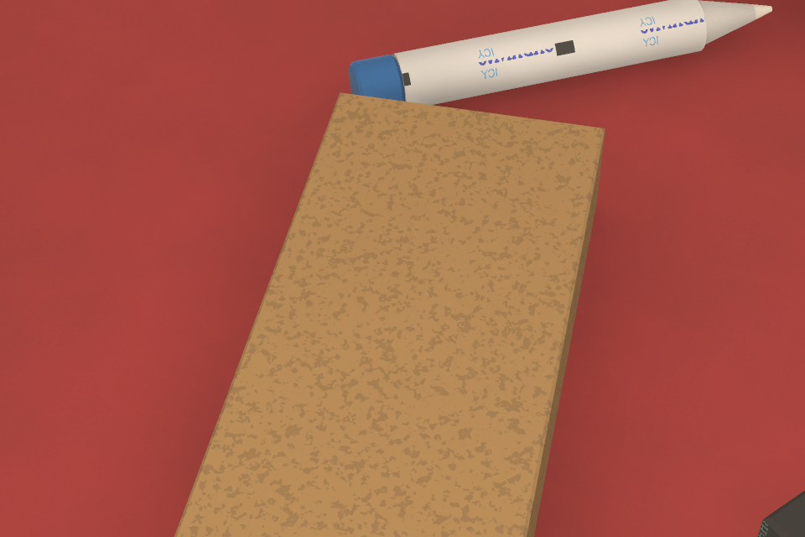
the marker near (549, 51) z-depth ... 43.6 cm
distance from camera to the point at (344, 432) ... 32.7 cm
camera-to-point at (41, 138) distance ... 43.7 cm
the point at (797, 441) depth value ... 35.9 cm
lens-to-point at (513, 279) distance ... 35.5 cm
